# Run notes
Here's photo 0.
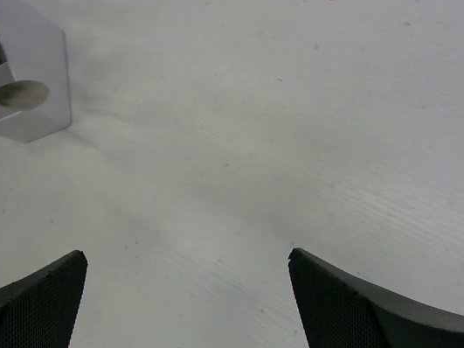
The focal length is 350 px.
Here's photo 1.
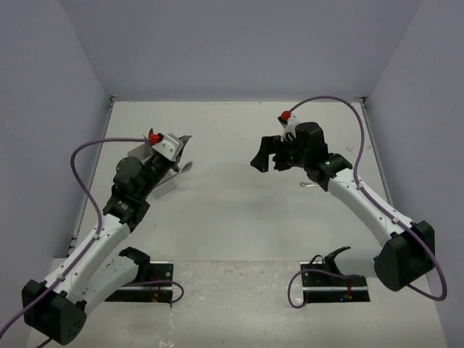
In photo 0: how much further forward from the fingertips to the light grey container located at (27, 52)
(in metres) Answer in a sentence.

The remaining forward travel before the fingers are even with the light grey container located at (27, 52) is 0.302 m.

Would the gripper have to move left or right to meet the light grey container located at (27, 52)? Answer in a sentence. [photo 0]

Aligning the TCP with the light grey container located at (27, 52) requires a shift to the left.

